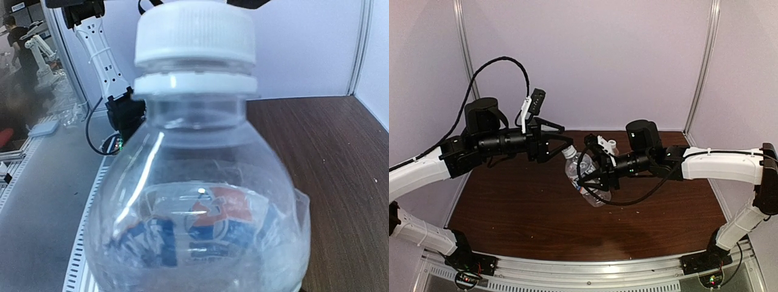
Which is closest to the camera between the point at (x=120, y=113) and the point at (x=327, y=98)?
a: the point at (x=120, y=113)
b: the point at (x=327, y=98)
-> a
Estimate the camera's range to the point at (x=312, y=35).
a: 514 mm
b: 982 mm
-> a
Could you figure out which of the point at (x=273, y=124) and the point at (x=70, y=241) is farther away?
a: the point at (x=70, y=241)
b: the point at (x=273, y=124)
-> b
Which object has the greater depth, the point at (x=342, y=227) or the point at (x=323, y=159)?
a: the point at (x=342, y=227)
b: the point at (x=323, y=159)
-> b
How long would a straight line from the point at (x=70, y=241) to the point at (x=312, y=35) be?
a: 491 mm
b: 838 mm
-> b
Please estimate how far the point at (x=327, y=98) lies from the point at (x=120, y=113).
a: 1009 mm
b: 398 mm
c: 634 mm
d: 1608 mm
-> c
